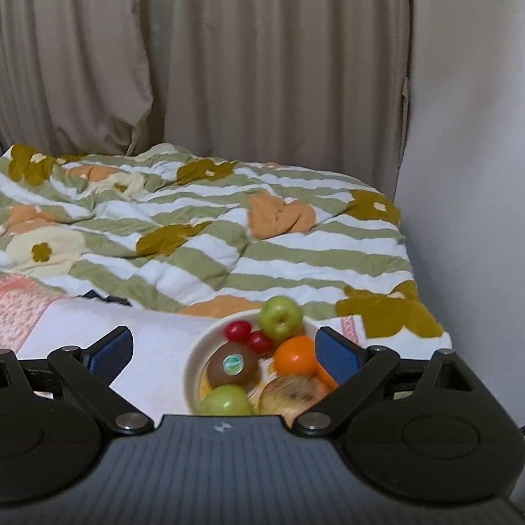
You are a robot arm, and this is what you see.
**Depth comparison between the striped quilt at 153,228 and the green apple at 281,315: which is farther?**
The striped quilt.

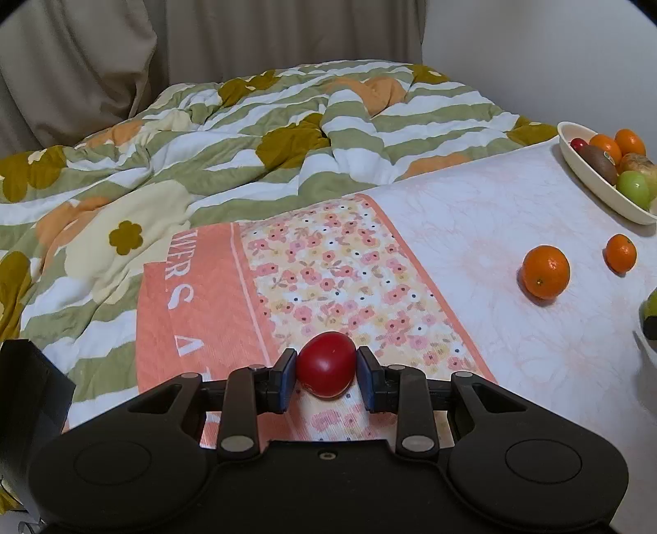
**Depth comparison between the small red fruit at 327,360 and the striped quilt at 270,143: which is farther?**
The striped quilt.

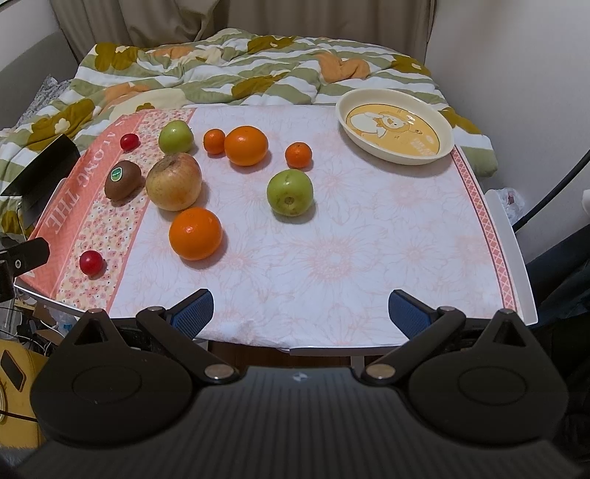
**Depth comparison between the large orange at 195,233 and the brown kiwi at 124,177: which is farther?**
The brown kiwi.

